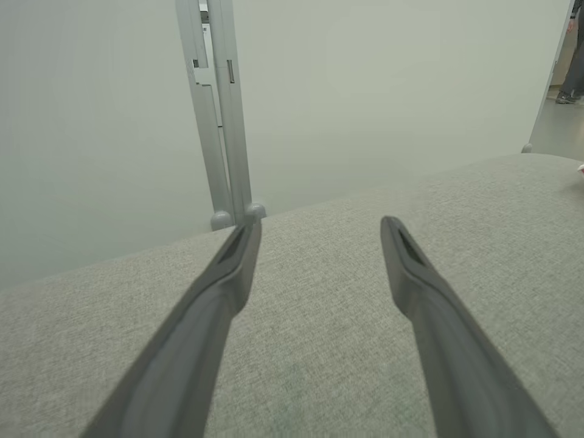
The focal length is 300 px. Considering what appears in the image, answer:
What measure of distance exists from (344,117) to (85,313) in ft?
1.765

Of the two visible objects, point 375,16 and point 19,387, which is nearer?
point 19,387

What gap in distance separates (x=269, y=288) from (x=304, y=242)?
6.0 cm

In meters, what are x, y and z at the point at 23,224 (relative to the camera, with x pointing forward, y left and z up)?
(0.446, 0.395, -0.008)

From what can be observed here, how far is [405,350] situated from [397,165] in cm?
63.4

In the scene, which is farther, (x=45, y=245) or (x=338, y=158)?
(x=338, y=158)

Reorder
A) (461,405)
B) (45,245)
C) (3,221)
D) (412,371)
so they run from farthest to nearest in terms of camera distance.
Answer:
(45,245) → (3,221) → (412,371) → (461,405)

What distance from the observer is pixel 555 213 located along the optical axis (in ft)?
0.881

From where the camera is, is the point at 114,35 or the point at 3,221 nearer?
the point at 114,35

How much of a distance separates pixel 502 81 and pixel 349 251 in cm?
83.5

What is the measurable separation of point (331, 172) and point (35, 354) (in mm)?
557

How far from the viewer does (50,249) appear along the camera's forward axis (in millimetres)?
475

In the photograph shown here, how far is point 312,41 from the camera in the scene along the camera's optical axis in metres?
0.503

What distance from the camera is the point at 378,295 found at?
18.5cm

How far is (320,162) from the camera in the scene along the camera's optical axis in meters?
0.618

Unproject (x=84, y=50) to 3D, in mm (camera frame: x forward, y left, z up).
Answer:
(388, 272, 222)

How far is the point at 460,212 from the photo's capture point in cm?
27.8

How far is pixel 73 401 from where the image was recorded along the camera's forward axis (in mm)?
138

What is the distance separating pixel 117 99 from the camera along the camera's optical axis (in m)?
0.428

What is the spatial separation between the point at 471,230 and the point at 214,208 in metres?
0.442

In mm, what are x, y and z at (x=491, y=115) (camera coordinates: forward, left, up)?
(785, -563, 291)

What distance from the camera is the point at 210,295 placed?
73 mm

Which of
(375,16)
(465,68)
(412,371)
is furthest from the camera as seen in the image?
(465,68)
